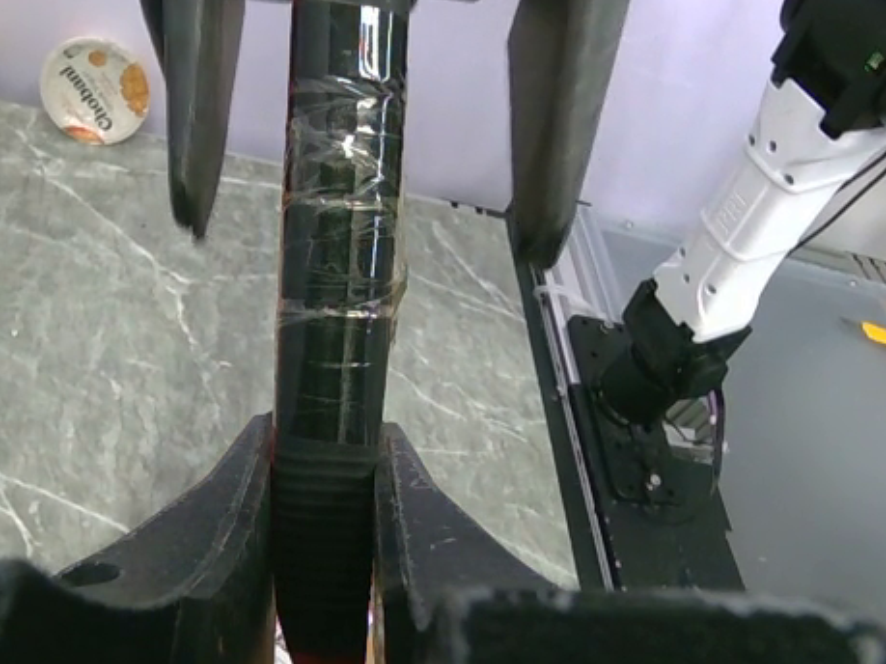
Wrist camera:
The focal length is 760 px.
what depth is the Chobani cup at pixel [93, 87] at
~67.9 centimeters
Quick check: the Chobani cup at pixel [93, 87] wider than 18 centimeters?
No
